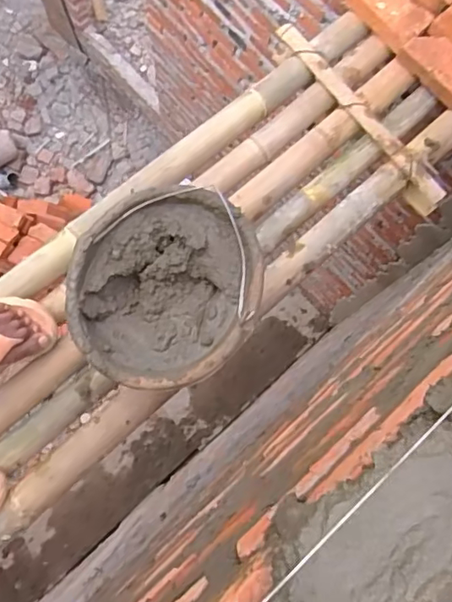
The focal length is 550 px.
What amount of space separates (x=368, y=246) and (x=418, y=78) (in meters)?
0.95

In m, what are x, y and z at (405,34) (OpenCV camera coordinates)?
(0.347, -0.518, 1.025)

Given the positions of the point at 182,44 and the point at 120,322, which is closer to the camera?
the point at 120,322

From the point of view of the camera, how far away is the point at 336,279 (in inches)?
92.13

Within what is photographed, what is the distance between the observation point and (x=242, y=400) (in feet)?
9.04

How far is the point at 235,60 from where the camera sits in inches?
70.70

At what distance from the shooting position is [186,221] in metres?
0.81

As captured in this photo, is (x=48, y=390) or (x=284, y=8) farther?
(x=284, y=8)

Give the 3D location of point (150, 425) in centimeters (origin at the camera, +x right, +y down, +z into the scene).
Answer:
(-37.5, 61.7, 276.3)

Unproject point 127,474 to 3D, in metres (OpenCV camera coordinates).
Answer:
(-0.484, 0.845, 2.731)

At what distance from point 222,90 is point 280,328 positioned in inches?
50.78

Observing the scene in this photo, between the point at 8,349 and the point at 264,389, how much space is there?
202.0cm

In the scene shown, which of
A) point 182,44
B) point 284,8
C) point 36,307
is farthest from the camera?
point 182,44

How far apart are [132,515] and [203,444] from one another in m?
0.46

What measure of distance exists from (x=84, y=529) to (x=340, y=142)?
7.632 ft

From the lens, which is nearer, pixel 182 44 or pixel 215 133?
pixel 215 133

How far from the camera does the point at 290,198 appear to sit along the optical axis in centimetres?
99.9

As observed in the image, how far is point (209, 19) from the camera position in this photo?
1.75 metres

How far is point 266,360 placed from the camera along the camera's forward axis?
2.83 metres

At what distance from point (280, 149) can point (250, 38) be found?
0.80m

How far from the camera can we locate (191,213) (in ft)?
2.64

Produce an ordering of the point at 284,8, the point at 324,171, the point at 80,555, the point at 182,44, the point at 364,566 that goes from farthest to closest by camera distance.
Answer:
the point at 80,555, the point at 182,44, the point at 284,8, the point at 324,171, the point at 364,566

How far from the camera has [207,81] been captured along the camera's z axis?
2.04m
